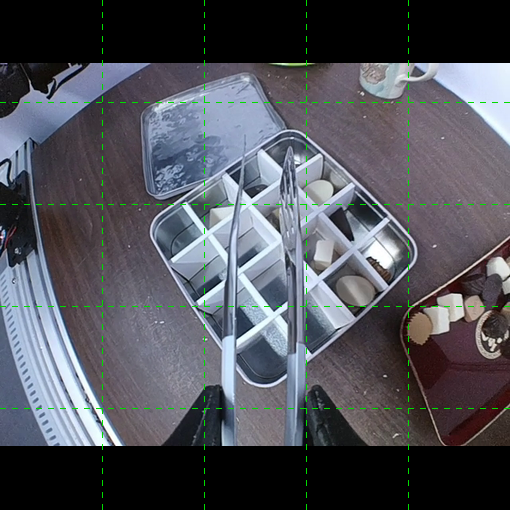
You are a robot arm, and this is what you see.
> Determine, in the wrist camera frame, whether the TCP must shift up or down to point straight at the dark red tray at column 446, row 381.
Down.
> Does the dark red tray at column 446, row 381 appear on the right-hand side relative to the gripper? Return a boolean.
True
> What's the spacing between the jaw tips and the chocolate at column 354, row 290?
Approximately 16.6 cm.
